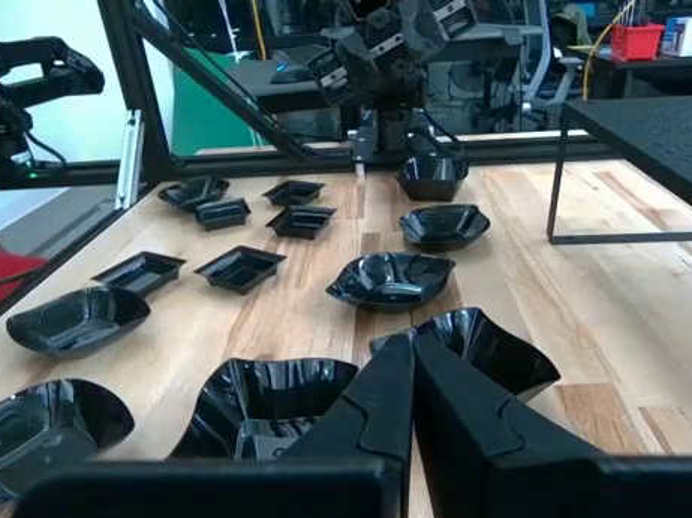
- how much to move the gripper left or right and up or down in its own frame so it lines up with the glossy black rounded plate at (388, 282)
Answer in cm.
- 0.4 centimetres right, 9.6 centimetres down.
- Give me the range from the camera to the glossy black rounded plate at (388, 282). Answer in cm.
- 40.5 centimetres.
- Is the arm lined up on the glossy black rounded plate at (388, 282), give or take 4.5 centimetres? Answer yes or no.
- No.
